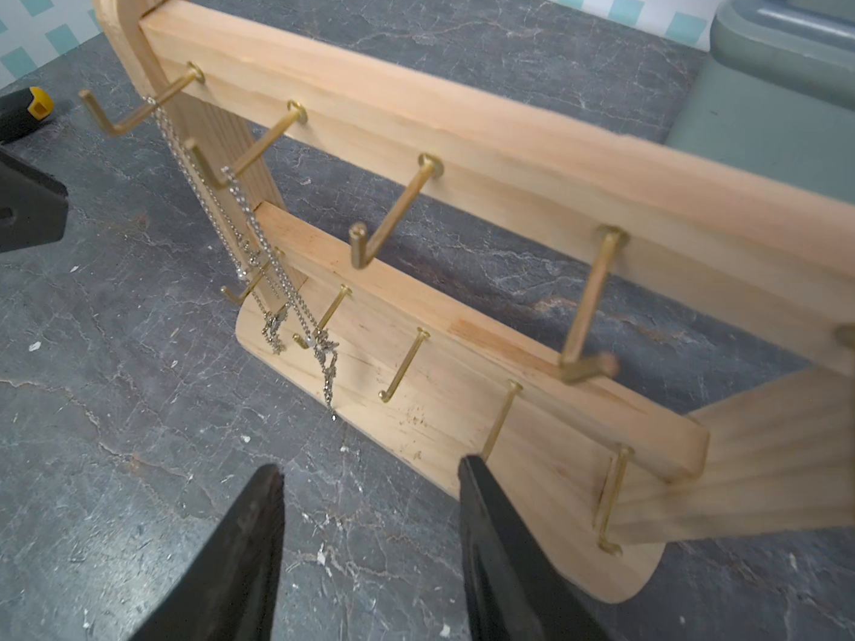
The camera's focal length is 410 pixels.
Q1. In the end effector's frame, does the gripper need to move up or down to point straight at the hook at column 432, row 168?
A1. Up

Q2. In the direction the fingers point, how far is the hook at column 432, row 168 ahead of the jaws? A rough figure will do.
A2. 4 cm

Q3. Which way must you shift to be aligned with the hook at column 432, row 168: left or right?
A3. Right

